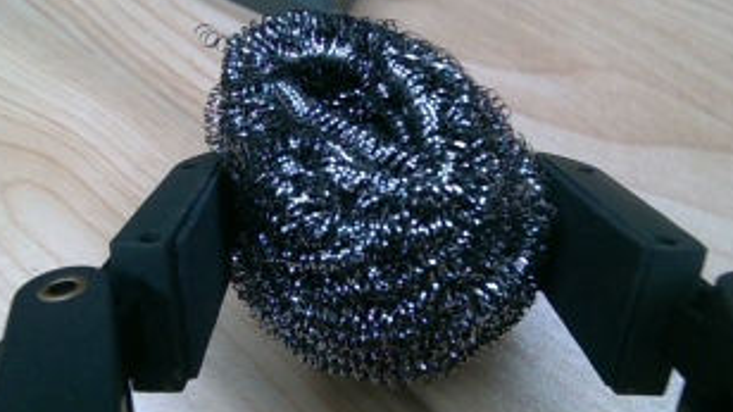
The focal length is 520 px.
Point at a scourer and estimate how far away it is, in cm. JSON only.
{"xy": [393, 208], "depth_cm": 7.3}
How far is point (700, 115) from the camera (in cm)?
13.9
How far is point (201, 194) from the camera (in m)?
0.080
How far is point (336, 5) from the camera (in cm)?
14.6
